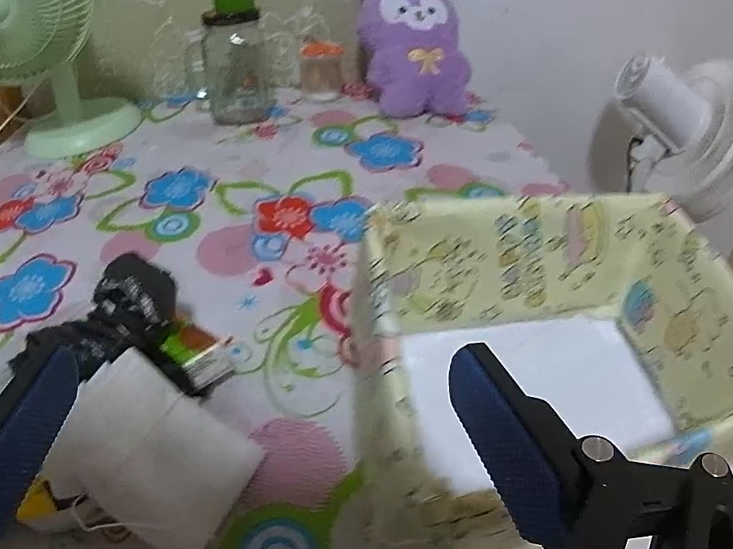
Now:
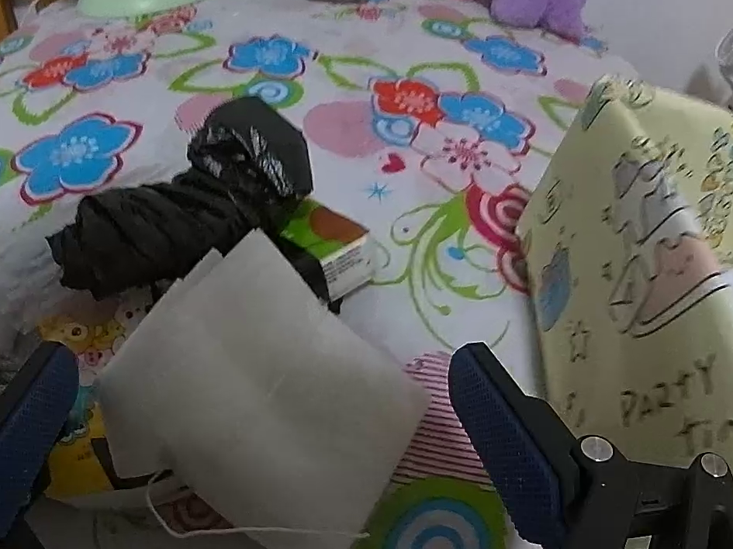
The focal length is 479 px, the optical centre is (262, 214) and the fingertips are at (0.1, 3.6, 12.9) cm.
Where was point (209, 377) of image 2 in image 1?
[100, 437]
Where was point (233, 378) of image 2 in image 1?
[114, 437]
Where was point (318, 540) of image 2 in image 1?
[178, 538]
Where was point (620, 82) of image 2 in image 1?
[385, 208]
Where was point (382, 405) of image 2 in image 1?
[220, 457]
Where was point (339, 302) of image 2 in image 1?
[205, 389]
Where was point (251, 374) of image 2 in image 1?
[126, 435]
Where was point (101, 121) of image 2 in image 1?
[46, 261]
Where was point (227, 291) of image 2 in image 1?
[111, 386]
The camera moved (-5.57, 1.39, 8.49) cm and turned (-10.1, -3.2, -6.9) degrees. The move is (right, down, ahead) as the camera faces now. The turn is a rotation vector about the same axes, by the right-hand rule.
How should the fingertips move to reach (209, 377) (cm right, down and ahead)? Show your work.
In image 1: (100, 437)
Lens distortion: too large to triangulate
Estimated depth ≈ 11.8 cm
Right of the camera ≈ -1.4 cm
Down from the camera ≈ 4.2 cm
From the fingertips = (right, down, depth) - fingertips = (-1.4, 4.2, 11.8) - (0.1, 3.6, 12.9) = (-1.5, 0.6, -1.1) cm
Is that point where the fingertips would close? yes
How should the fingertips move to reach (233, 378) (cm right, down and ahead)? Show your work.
In image 1: (114, 437)
Lens distortion: too large to triangulate
Estimated depth ≈ 12.0 cm
Right of the camera ≈ -0.8 cm
Down from the camera ≈ 4.3 cm
From the fingertips = (right, down, depth) - fingertips = (-0.8, 4.3, 12.0) - (0.1, 3.6, 12.9) = (-0.9, 0.7, -0.9) cm
Is that point where the fingertips would close? yes
